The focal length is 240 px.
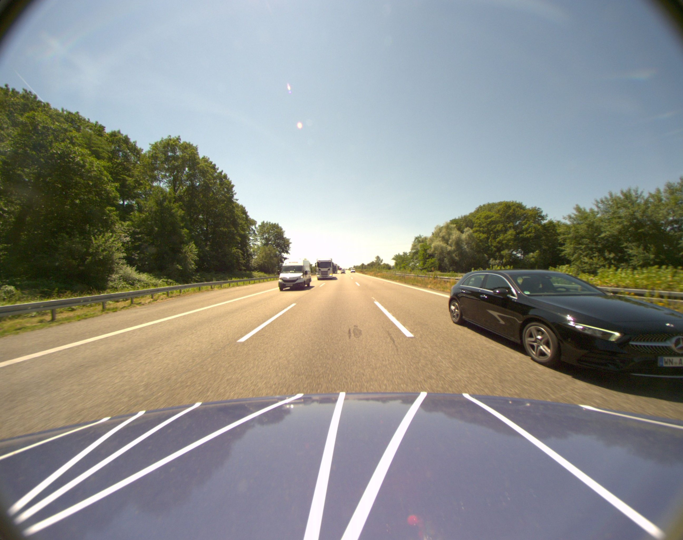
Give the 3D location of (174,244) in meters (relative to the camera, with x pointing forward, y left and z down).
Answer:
(36.93, 25.99, -4.31)

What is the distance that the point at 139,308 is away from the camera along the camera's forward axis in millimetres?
11988

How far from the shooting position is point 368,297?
539 inches

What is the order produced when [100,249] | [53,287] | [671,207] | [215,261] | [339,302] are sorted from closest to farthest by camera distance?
[339,302]
[53,287]
[100,249]
[671,207]
[215,261]

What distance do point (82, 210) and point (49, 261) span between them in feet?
18.3

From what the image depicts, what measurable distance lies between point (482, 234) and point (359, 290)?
7365 cm

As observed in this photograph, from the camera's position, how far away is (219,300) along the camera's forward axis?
46.3 feet

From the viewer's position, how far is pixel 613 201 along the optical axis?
94.8 feet

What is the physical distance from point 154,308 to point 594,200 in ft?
153

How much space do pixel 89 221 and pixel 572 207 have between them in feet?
199

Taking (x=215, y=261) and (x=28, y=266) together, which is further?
(x=215, y=261)

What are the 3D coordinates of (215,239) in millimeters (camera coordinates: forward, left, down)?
(56624, 29998, -7879)

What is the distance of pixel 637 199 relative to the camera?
27.8 m

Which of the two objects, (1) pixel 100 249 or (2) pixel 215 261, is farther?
(2) pixel 215 261

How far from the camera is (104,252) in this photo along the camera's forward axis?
2259 cm

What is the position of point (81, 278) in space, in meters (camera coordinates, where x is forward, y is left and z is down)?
(22.01, 24.04, 0.55)

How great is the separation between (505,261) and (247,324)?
81838 millimetres

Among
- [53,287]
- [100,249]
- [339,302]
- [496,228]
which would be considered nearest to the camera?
[339,302]

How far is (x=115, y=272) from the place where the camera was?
90.0 feet

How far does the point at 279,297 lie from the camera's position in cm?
1490

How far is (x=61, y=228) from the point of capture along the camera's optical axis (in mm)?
24095

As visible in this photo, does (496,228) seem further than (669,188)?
Yes

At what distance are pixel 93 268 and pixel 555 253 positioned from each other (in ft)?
350
